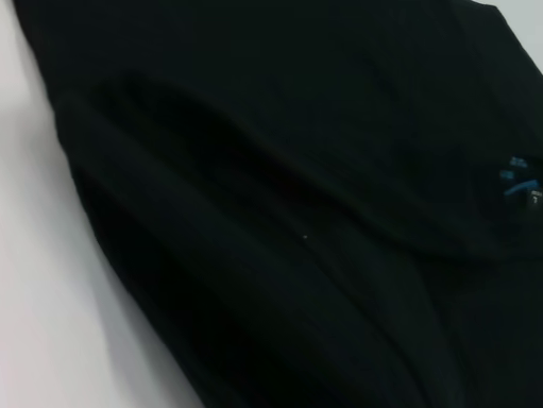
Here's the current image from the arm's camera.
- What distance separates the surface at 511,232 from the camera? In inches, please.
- 14.7 in
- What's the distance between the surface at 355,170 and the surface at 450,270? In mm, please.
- 68 mm
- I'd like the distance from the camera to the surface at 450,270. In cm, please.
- 31.7 cm
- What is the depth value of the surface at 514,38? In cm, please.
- 63.2 cm
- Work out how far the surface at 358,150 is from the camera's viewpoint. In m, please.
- 0.343 m
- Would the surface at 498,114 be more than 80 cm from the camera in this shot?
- No
